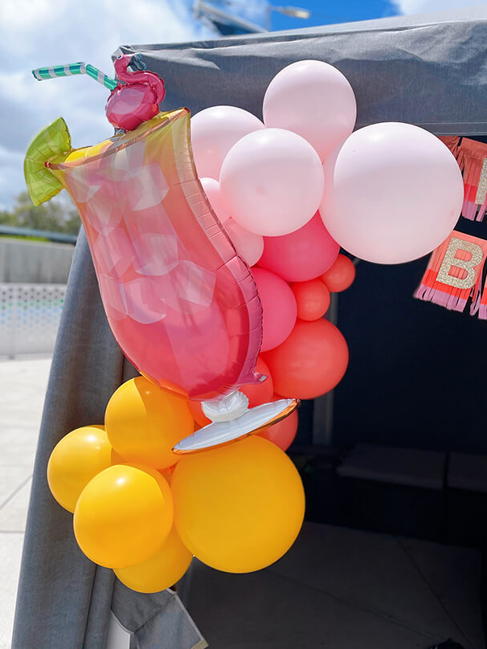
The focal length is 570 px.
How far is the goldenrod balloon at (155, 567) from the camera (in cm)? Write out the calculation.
Edges: (128, 588), (186, 547)
Real span ≈ 18.3 cm
Apparent span = √((186 - 128)² + (588 - 547)²) = 71 px
Distance from the camera = focal length × real span / apparent span = 570 × 18.3 / 71 = 146.9 cm
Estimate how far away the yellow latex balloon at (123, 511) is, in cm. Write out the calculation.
Edges: (123, 464), (123, 568)
Real span ≈ 23.9 cm
Apparent span = 568 - 464 = 104 px
Distance from the camera = focal length × real span / apparent span = 570 × 23.9 / 104 = 131.0 cm
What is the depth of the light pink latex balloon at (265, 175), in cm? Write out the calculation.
Edges: (271, 128), (271, 236)
Real span ≈ 25.4 cm
Apparent span = 236 - 128 = 108 px
Distance from the camera = focal length × real span / apparent span = 570 × 25.4 / 108 = 134.1 cm
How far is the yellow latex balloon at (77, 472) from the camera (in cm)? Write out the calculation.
Edges: (104, 426), (51, 493)
Real span ≈ 22.6 cm
Apparent span = √((104 - 51)² + (493 - 426)²) = 85 px
Distance from the camera = focal length × real span / apparent span = 570 × 22.6 / 85 = 151.6 cm
